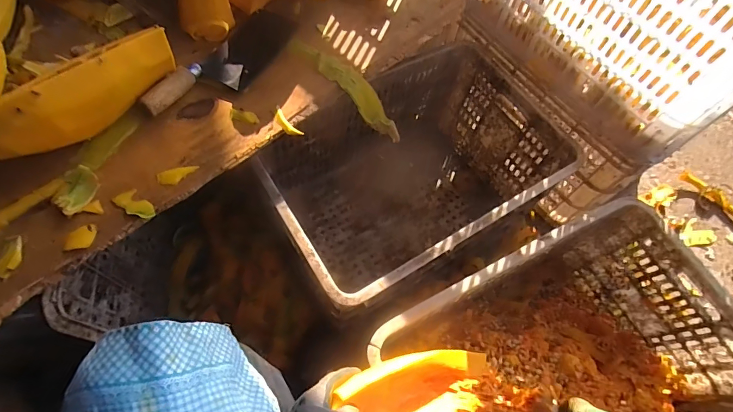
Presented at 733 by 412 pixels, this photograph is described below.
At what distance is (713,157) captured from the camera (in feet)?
3.375

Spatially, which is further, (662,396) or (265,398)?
(662,396)

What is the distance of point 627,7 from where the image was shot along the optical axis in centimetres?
56.9

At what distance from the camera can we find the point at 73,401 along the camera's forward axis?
34.2 centimetres

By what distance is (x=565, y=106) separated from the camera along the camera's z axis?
0.726 metres

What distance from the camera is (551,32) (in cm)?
68.5

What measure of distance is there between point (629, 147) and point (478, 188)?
329 millimetres

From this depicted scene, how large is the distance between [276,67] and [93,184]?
30.1 cm

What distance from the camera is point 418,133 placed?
38.61 inches

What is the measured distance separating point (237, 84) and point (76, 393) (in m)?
0.429

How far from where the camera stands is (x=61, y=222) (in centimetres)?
48.1

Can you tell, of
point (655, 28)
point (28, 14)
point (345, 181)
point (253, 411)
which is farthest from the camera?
point (345, 181)

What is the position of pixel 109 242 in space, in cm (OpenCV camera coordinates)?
(-30.8, 4.3, 47.2)

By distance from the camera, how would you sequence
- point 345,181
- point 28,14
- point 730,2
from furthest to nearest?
1. point 345,181
2. point 28,14
3. point 730,2

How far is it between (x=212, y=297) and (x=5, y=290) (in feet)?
1.195

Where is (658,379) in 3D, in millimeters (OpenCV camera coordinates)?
(513, 305, 690)

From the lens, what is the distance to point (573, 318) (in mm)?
782

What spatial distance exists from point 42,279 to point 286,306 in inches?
15.87

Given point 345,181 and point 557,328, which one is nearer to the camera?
point 557,328

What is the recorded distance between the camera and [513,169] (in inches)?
33.53

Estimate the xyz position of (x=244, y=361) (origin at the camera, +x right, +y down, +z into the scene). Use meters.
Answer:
(-0.132, 0.169, 0.427)

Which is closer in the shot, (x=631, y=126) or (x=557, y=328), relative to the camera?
(x=631, y=126)

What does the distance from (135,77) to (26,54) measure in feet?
0.822
